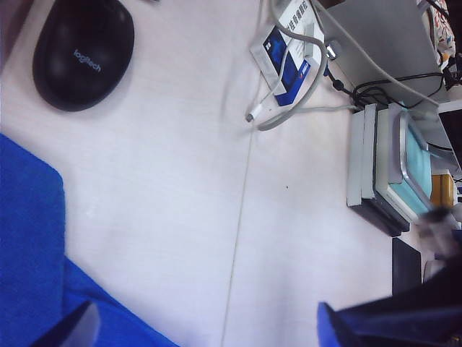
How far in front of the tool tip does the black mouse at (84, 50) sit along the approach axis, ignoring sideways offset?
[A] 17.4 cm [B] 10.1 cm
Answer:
[A] 17.4 cm
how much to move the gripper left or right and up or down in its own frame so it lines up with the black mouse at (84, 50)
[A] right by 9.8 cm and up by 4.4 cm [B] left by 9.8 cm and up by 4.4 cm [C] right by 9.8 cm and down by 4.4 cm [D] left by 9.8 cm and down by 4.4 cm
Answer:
[B] left by 9.8 cm and up by 4.4 cm
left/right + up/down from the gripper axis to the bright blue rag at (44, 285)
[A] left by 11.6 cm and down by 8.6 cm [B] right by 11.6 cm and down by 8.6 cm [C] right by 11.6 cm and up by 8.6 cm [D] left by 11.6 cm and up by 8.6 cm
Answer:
[A] left by 11.6 cm and down by 8.6 cm
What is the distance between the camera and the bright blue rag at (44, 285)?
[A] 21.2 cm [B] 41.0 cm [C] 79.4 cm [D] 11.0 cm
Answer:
[A] 21.2 cm
